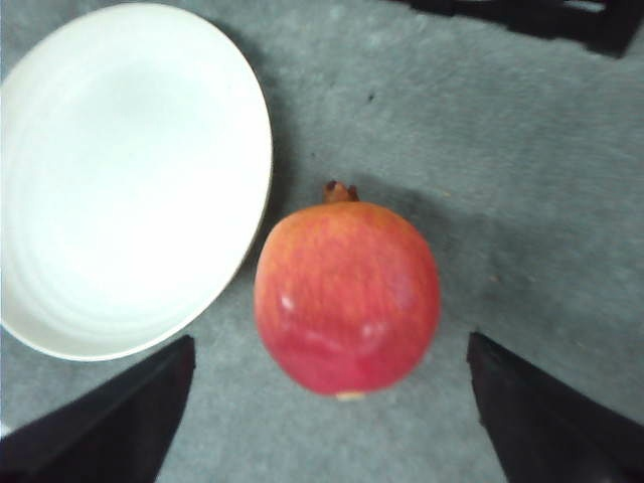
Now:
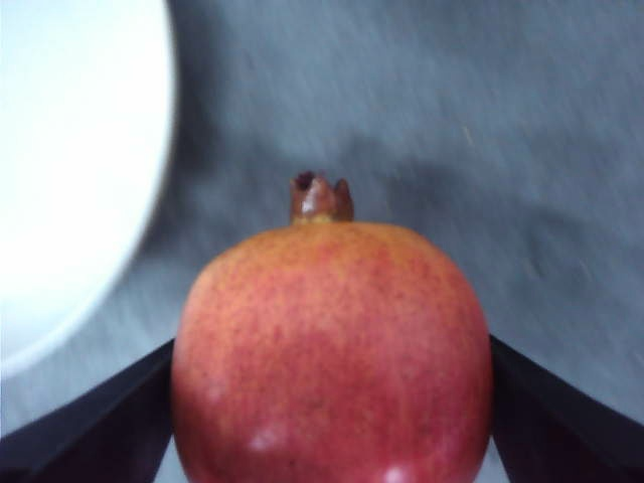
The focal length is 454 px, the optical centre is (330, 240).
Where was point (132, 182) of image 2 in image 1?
[240, 227]
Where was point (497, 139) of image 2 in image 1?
[467, 198]
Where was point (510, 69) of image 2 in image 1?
[473, 157]
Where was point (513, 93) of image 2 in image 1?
[475, 170]
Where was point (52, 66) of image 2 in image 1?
[197, 162]
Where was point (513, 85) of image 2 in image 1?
[475, 166]
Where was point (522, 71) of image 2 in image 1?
[480, 158]
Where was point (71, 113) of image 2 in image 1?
[206, 188]
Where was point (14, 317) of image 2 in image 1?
[152, 316]
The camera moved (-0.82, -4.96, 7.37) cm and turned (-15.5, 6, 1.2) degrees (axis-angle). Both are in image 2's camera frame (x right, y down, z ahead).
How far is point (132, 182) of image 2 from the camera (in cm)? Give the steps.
Match in image 1: (240, 227)
Lens distortion: small
Corrected for the turn = (240, 227) rotated by (15.5, -6, -1.2) degrees = (182, 100)
Disparity in y = 100 - 182 = -82 px
Pixels from centre = 100 - 240 = -140 px
Depth = (focal length * move down - pixels from centre * move ahead) / disparity = (454 * (-4.96) - (-140) * 7.37) / (-82) = (-2251.84 - (-1031.8)) / (-82) = -1220.04 / (-82) = 14.9 cm
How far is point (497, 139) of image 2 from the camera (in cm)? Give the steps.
Match in image 1: (467, 198)
Lens distortion: small
Corrected for the turn = (467, 198) rotated by (15.5, -6, -1.2) degrees = (421, 68)
Disparity in x = 421 - 497 = -76 px
Pixels from centre = 421 - 330 = 91 px
Depth = (focal length * move right - pixels from centre * move ahead) / disparity = (454 * (-0.82) - 91 * 7.37) / (-76) = (-372.28 - 670.67) / (-76) = -1042.95 / (-76) = 13.7 cm
